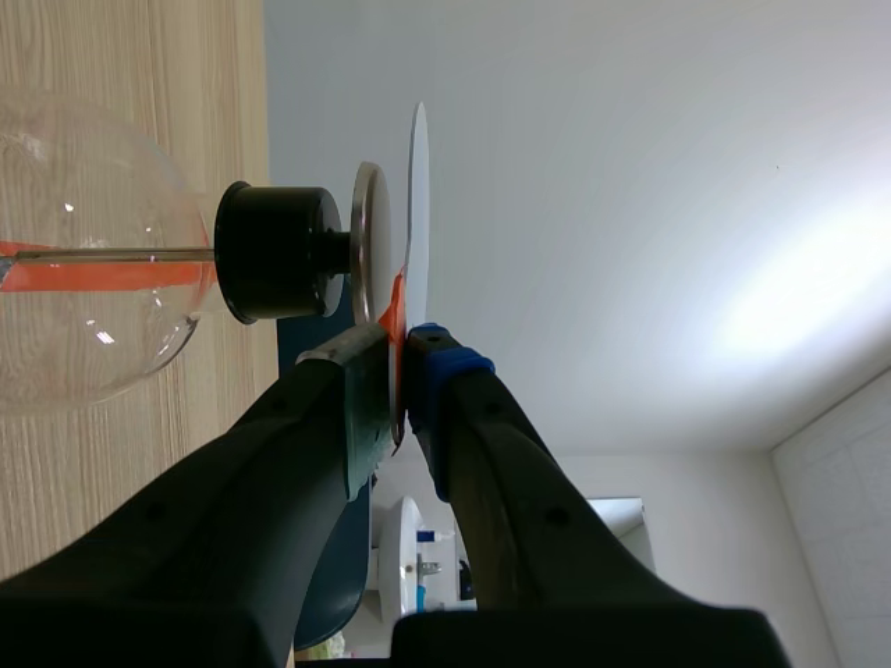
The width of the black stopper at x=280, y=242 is 3.4cm.
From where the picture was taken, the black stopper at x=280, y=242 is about 14.0cm away.
